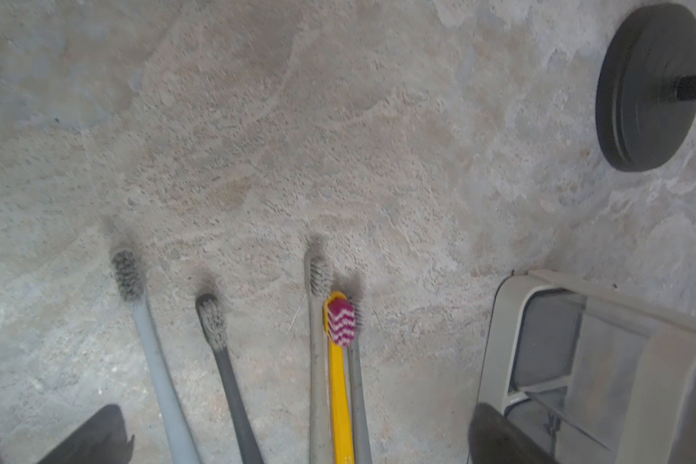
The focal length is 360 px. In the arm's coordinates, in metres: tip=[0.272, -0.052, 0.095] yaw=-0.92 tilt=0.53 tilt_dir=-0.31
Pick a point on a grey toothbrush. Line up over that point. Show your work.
Grey toothbrush: at (208, 307)
Where the gripper would land: (223, 295)
Gap right in the picture ~ -0.009 m
Gap up in the picture ~ 0.001 m
Picture right, in the arm's axes = (cos(yaw), sin(yaw)) = (cos(-0.92), sin(-0.92)) = (0.606, -0.796)
Picture up, in the arm's axes = (-sin(yaw), cos(yaw)) = (0.796, 0.606)
Move = gap right * picture right + gap up * picture up = -0.009 * (0.606, -0.796) + 0.001 * (0.796, 0.606) = (-0.005, 0.008) m
Goal = tip + move = (0.272, -0.052) + (-0.005, 0.008) = (0.267, -0.044) m
Distance to move = sqrt((-0.005)**2 + 0.008**2) = 0.009 m
Already lined up (within 0.02 m)? 0.009 < 0.02, so yes
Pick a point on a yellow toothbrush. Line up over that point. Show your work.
Yellow toothbrush: at (340, 318)
Where the gripper would land: (223, 295)
Gap right in the picture ~ 0.054 m
Gap up in the picture ~ -0.015 m
Picture right, in the arm's axes = (cos(yaw), sin(yaw)) = (cos(-0.92), sin(-0.92)) = (0.606, -0.796)
Picture up, in the arm's axes = (-sin(yaw), cos(yaw)) = (0.796, 0.606)
Move = gap right * picture right + gap up * picture up = 0.054 * (0.606, -0.796) + (-0.015) * (0.796, 0.606) = (0.021, -0.052) m
Goal = tip + move = (0.272, -0.052) + (0.021, -0.052) = (0.293, -0.104) m
Distance to move = sqrt(0.021**2 + (-0.052)**2) = 0.056 m
Already lined up (within 0.02 m)? 0.056 >= 0.02, so no
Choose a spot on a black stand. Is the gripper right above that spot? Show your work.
Black stand: at (654, 82)
Where the gripper would land: (223, 295)
Gap right in the picture ~ 0.304 m
Gap up in the picture ~ 0.104 m
Picture right, in the arm's axes = (cos(yaw), sin(yaw)) = (cos(-0.92), sin(-0.92)) = (0.606, -0.796)
Picture up, in the arm's axes = (-sin(yaw), cos(yaw)) = (0.796, 0.606)
Move = gap right * picture right + gap up * picture up = 0.304 * (0.606, -0.796) + 0.104 * (0.796, 0.606) = (0.267, -0.179) m
Goal = tip + move = (0.272, -0.052) + (0.267, -0.179) = (0.539, -0.231) m
Distance to move = sqrt(0.267**2 + (-0.179)**2) = 0.321 m
Lined up (within 0.02 m)? 0.321 >= 0.02, so no
